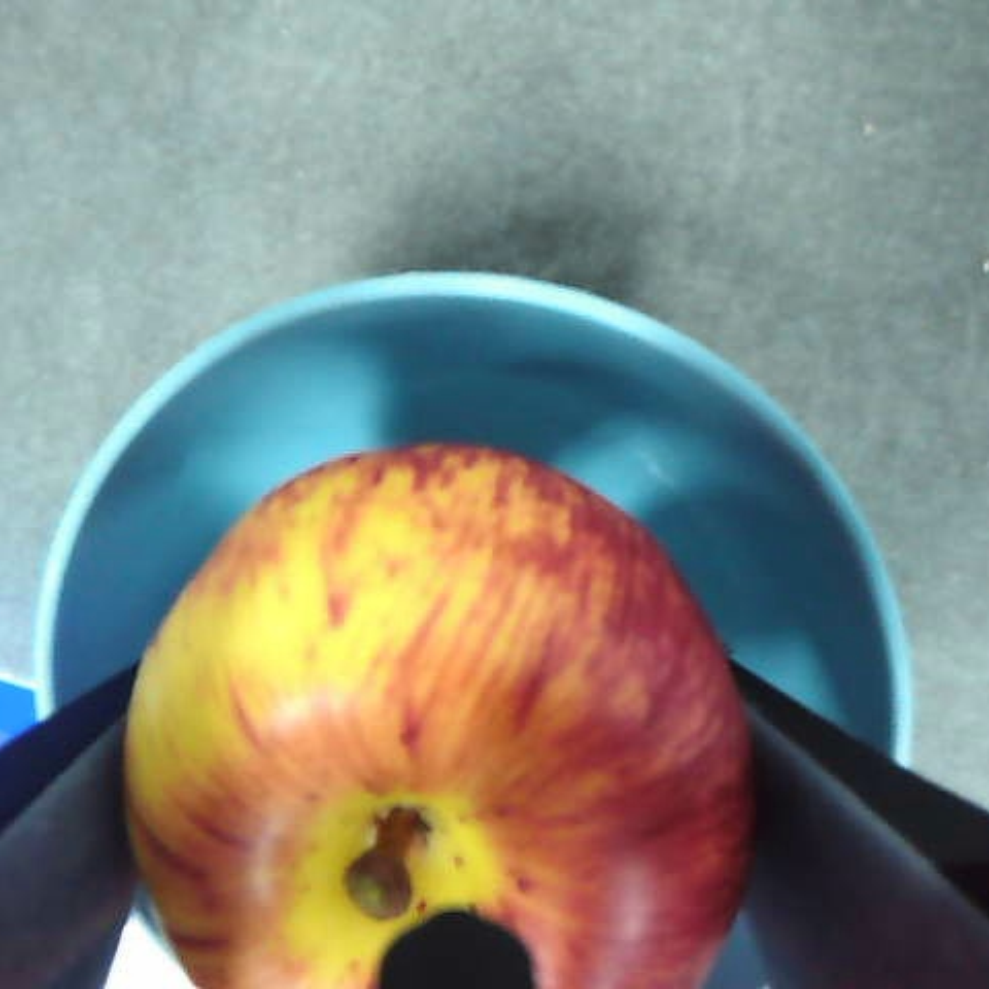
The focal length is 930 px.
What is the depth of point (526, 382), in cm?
15.8
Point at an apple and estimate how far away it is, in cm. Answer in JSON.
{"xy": [437, 689], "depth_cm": 8.2}
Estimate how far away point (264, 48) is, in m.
0.167
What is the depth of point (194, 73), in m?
0.170
